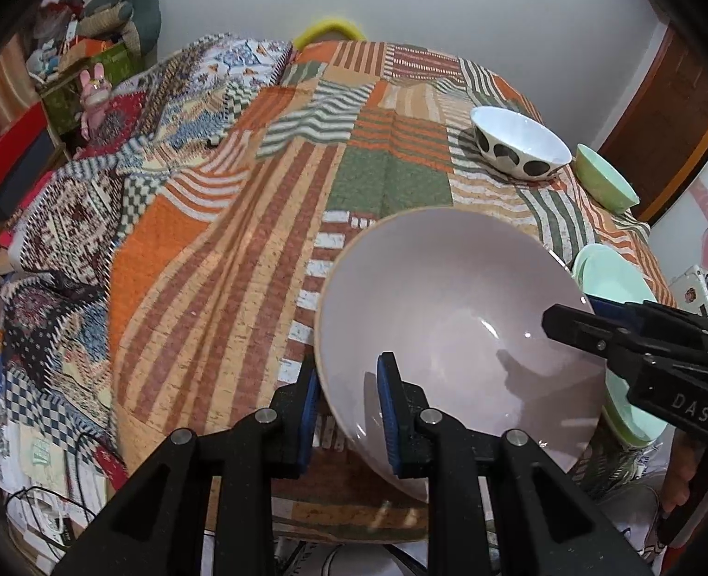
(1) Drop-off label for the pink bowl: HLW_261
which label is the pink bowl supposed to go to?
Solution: The pink bowl goes to HLW_261.
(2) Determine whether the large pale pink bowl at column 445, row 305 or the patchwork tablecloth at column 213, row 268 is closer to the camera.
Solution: The large pale pink bowl
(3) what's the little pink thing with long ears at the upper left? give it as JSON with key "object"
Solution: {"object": "toy rabbit"}
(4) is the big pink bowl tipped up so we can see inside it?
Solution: yes, it's tilted
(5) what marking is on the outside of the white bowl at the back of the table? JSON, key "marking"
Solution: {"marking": "dark oval spots"}
